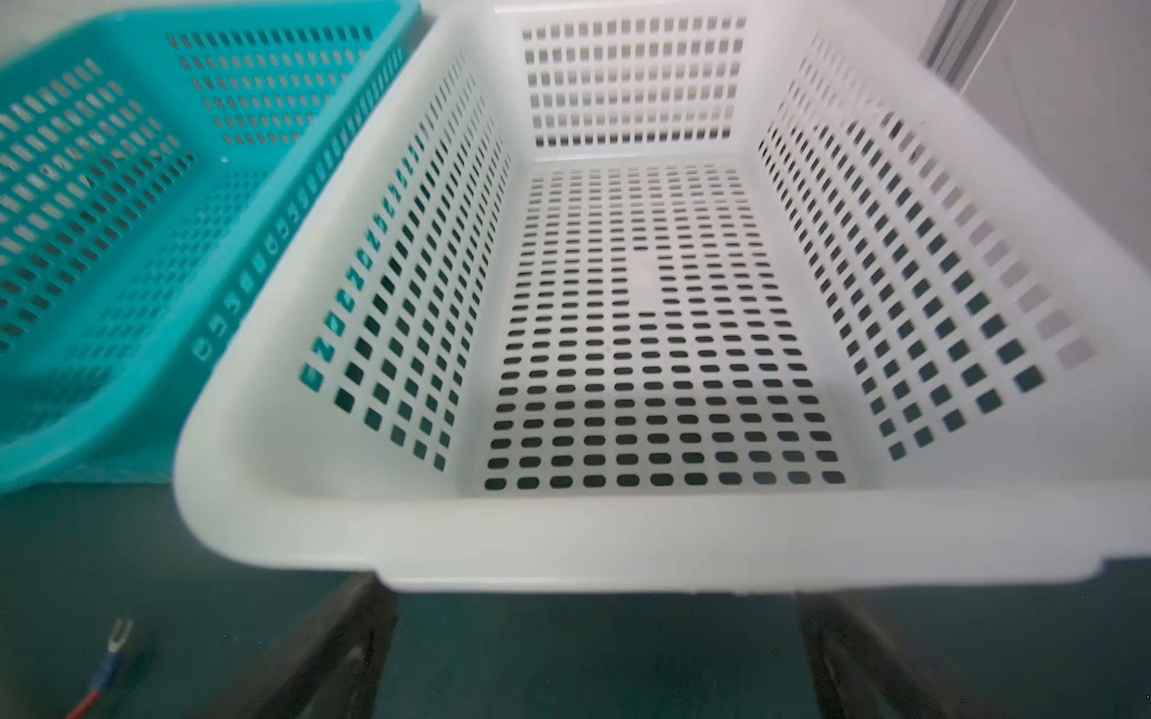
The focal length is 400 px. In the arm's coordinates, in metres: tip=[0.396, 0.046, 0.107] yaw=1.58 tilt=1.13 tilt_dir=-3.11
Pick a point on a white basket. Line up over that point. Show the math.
White basket: pixel (685, 318)
Spot straight below the gripper: (591, 577)
Offset right in the image: about 0.054 m
Offset up in the image: about 0.145 m
Image right, in the arm's axes = (cos(yaw), sin(yaw)) = (cos(1.58), sin(1.58)) = (-0.009, 1.000)
Image up, in the arm's axes = (-sin(yaw), cos(yaw)) = (-1.000, -0.009)
Move = offset right * image right + offset up * image up = 0.054 * (-0.009, 1.000) + 0.145 * (-1.000, -0.009) = (-0.145, 0.053) m
Goal = tip + move = (0.396, 0.046) + (-0.145, 0.053) = (0.251, 0.099) m
Distance to move = sqrt((-0.145)^2 + 0.053^2) = 0.154 m
Already lined up (within 0.02 m)? 0.154 >= 0.02, so no
